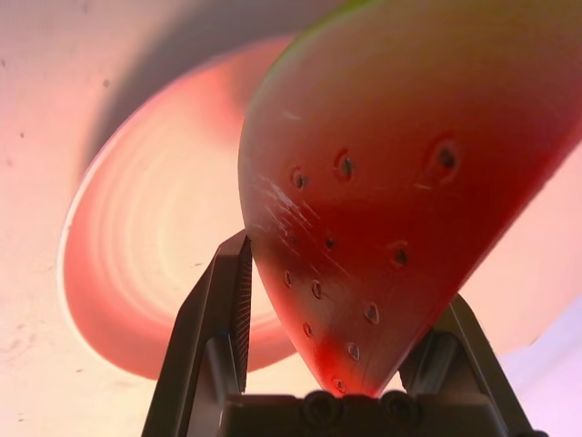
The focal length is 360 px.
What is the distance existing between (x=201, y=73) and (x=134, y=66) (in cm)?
2.2

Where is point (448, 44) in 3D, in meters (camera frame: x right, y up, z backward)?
(0.023, 0.024, -0.050)

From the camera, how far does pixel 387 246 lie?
70 millimetres

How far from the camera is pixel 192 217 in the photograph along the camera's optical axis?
6.40 inches

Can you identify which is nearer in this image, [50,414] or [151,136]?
[151,136]

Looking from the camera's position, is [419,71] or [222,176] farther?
[222,176]

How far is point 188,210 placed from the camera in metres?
0.160

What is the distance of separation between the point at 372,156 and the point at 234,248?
5.8 cm

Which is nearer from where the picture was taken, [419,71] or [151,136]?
[419,71]

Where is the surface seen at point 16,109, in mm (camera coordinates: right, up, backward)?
(-88, 36, -116)

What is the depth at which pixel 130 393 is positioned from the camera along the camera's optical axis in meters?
0.233

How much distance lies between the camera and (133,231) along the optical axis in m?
0.159

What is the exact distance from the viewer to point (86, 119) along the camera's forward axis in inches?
4.94

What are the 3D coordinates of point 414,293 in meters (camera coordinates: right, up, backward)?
(0.025, -0.015, -0.069)

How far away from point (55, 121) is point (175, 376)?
3.97 inches

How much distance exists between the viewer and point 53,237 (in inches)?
5.81

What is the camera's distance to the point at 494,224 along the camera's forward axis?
5.3cm

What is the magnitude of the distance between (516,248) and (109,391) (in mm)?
347

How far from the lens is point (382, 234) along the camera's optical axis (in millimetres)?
70

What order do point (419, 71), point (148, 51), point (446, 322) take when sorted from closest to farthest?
point (419, 71) → point (446, 322) → point (148, 51)

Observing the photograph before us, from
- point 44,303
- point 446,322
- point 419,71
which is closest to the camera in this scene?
point 419,71

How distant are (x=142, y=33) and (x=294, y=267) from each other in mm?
91

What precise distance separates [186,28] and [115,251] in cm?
10.0
